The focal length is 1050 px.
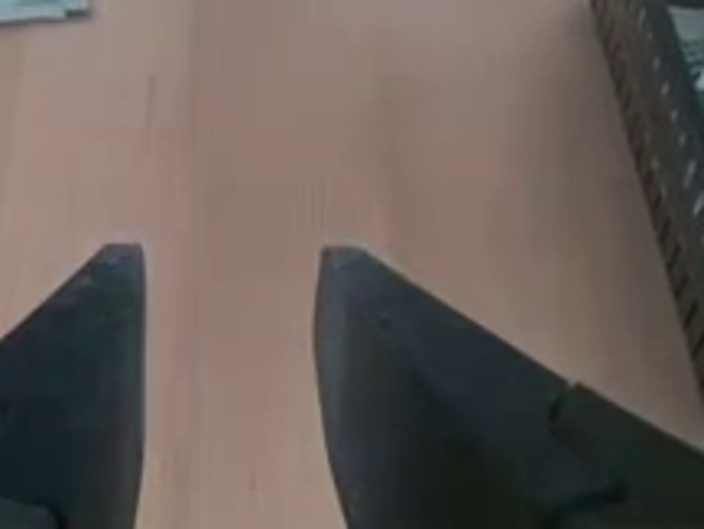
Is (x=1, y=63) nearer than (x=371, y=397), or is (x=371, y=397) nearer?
(x=371, y=397)

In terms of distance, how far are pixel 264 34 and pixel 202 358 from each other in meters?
0.10

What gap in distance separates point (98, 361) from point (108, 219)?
18.2 centimetres

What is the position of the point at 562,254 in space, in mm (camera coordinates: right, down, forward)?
(48, -3, 266)

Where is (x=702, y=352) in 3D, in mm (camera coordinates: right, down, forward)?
(72, 18, 245)

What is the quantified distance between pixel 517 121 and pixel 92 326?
214mm

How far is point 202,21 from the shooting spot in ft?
0.93

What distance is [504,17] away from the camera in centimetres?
29.9

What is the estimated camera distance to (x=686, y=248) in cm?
24.2

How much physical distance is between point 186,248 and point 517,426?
7.31 inches

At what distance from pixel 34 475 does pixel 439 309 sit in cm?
4.3

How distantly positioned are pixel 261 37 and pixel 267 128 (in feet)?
0.10

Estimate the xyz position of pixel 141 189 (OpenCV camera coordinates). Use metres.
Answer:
(-0.053, -0.018, 0.257)

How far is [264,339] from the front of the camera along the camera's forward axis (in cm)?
24.4

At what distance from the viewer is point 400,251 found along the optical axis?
0.26 meters

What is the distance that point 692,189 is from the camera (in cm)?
23.1

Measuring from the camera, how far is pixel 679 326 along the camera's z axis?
0.26 metres

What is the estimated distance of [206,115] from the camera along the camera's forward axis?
0.886ft

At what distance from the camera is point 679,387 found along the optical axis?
254 millimetres
